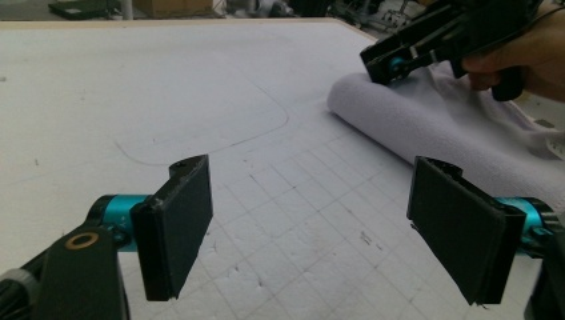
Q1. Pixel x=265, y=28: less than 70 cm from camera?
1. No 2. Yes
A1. 2

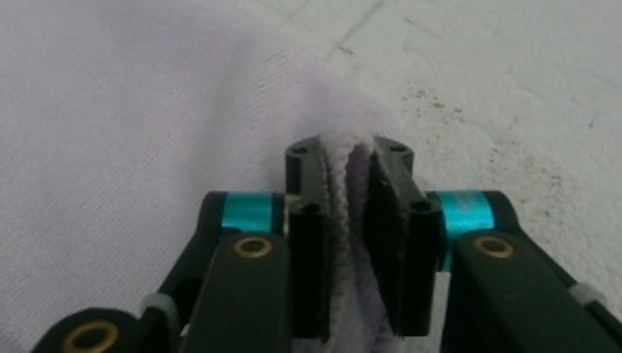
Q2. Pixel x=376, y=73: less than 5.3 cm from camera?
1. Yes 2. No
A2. 2

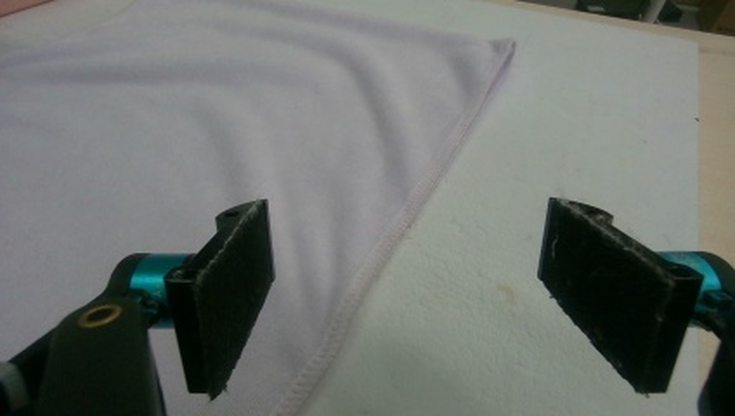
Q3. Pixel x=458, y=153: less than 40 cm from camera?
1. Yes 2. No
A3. 1

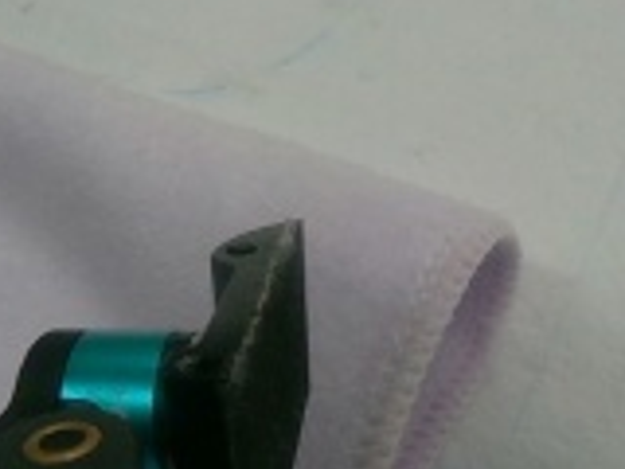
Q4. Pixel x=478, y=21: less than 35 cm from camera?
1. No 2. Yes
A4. 2

